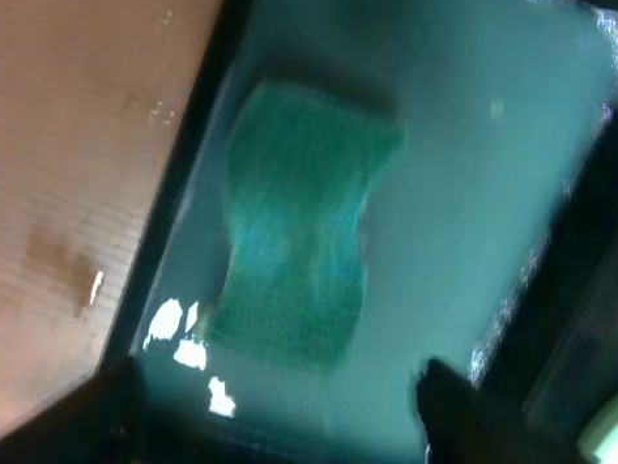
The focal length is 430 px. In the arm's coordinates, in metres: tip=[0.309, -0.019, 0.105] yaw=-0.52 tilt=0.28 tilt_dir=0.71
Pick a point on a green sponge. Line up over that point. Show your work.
Green sponge: pixel (297, 229)
Where the gripper would land: (257, 266)
Error right in the image ≈ 0.017 m
Error up in the image ≈ 0.017 m
Image right, in the arm's axes = (cos(yaw), sin(yaw)) = (cos(-0.52), sin(-0.52)) = (0.868, -0.497)
Image up, in the arm's axes = (-sin(yaw), cos(yaw)) = (0.497, 0.868)
Move = error right × image right + error up × image up = 0.017 × (0.868, -0.497) + 0.017 × (0.497, 0.868) = (0.023, 0.006) m
New position = tip + move = (0.309, -0.019) + (0.023, 0.006) = (0.332, -0.013) m
Distance to move = √(0.023² + 0.006²) = 0.024 m
Lined up to begin with (within 0.02 m)? 0.024 ≥ 0.02, so no
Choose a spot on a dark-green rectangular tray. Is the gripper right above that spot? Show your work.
Dark-green rectangular tray: pixel (486, 150)
Where the gripper would land: (257, 266)
Error right in the image ≈ 0.108 m
Error up in the image ≈ 0.050 m
Image right, in the arm's axes = (cos(yaw), sin(yaw)) = (cos(-0.52), sin(-0.52)) = (0.868, -0.497)
Image up, in the arm's axes = (-sin(yaw), cos(yaw)) = (0.497, 0.868)
Move = error right × image right + error up × image up = 0.108 × (0.868, -0.497) + 0.050 × (0.497, 0.868) = (0.119, -0.010) m
New position = tip + move = (0.309, -0.019) + (0.119, -0.010) = (0.428, -0.029) m
Distance to move = √(0.119² + (-0.010)²) = 0.119 m
Lined up (within 0.02 m)? 0.119 ≥ 0.02, so no
